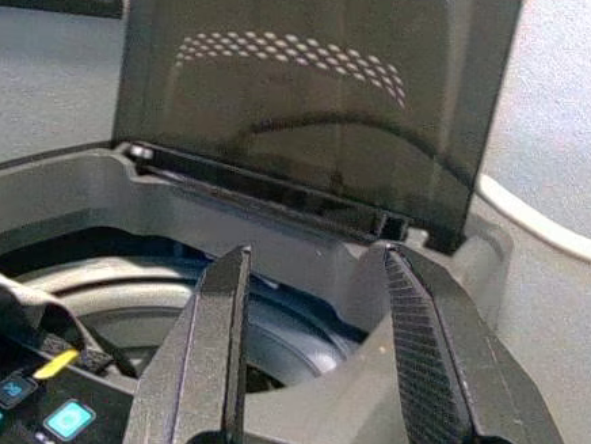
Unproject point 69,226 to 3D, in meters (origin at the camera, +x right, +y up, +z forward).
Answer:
(-0.251, -0.004, 0.591)

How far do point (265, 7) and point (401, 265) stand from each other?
464 millimetres

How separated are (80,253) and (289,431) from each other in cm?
44.6

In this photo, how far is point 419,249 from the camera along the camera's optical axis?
1.455ft

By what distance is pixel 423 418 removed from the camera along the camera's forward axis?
0.09 m

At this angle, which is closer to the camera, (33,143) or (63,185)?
(63,185)

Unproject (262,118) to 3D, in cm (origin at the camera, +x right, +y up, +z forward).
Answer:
(-3.4, 10.5, 54.5)

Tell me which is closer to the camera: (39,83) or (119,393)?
(119,393)

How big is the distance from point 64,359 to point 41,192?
12.59 inches

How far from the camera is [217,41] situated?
55.2 cm

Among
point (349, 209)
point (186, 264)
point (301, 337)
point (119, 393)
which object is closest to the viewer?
point (119, 393)

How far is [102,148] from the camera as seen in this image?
619 mm

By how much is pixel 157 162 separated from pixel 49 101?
0.749 feet

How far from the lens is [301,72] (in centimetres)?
50.9

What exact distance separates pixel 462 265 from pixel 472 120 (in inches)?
4.57

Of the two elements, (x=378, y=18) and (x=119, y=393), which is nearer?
(x=119, y=393)

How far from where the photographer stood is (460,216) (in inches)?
17.50

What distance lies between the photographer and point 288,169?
1.768ft

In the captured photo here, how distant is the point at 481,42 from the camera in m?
0.42

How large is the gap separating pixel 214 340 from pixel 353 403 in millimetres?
203

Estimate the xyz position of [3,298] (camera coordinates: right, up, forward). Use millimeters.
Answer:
(-159, -41, 289)

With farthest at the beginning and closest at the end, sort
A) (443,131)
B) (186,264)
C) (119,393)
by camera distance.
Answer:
1. (186,264)
2. (443,131)
3. (119,393)

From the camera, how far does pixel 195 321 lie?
0.08m
